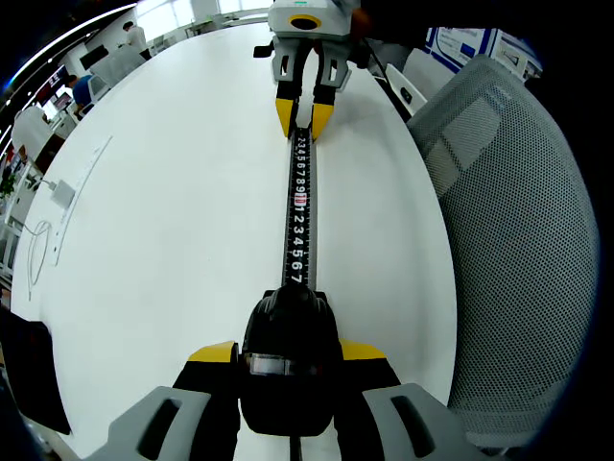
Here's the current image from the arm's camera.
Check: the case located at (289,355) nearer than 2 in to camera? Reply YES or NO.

NO.

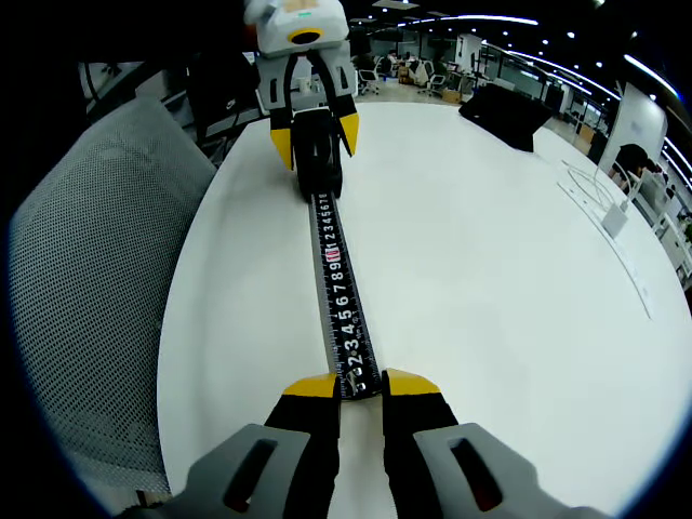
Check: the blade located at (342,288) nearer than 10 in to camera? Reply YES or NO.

YES.

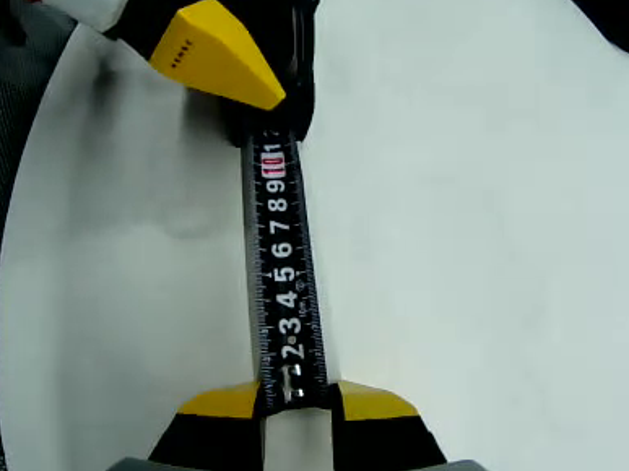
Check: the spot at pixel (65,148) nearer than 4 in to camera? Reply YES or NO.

NO.

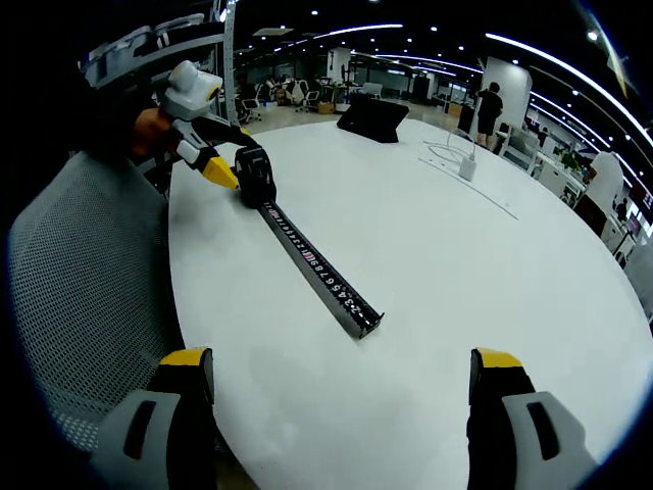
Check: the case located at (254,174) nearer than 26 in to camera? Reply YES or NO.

YES.

